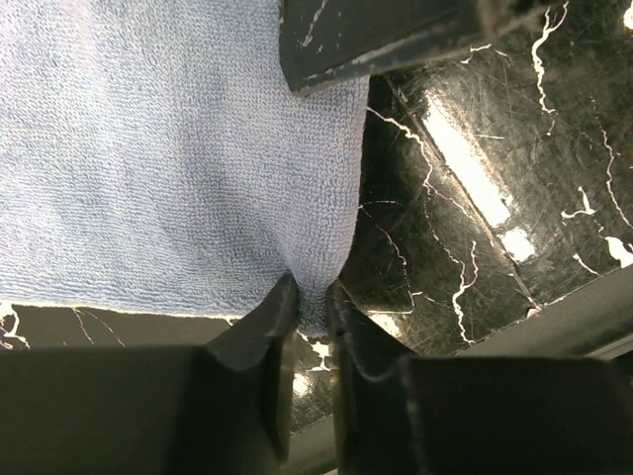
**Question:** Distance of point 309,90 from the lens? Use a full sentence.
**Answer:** Measured from the camera, point 309,90 is 4.1 inches away.

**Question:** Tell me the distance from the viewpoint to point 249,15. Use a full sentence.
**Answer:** The range from the camera to point 249,15 is 4.8 inches.

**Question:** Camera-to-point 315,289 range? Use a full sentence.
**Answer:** From the lens, point 315,289 is about 5.5 inches away.

